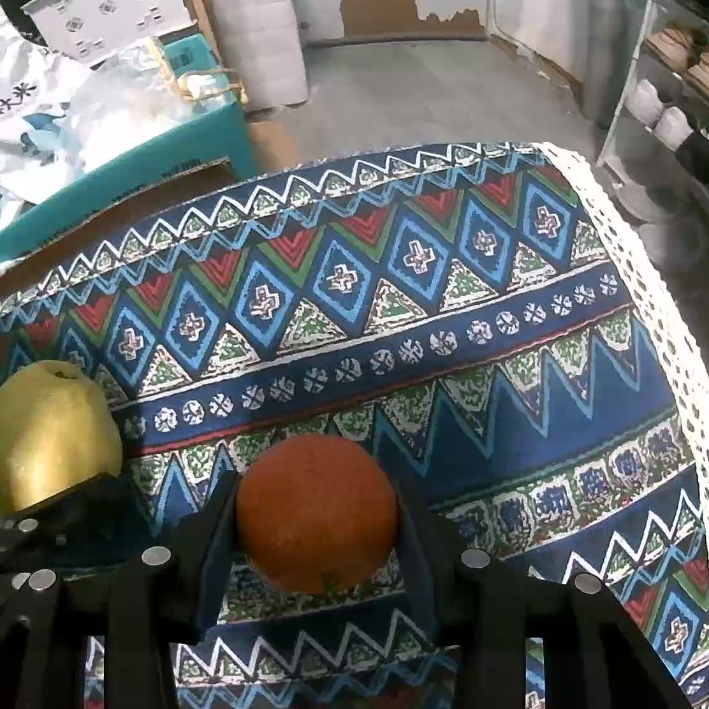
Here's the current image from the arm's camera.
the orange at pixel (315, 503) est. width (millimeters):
41
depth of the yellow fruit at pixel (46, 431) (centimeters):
11.9
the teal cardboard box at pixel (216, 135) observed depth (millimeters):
296
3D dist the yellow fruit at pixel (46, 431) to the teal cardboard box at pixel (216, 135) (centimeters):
30.0
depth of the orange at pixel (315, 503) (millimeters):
91
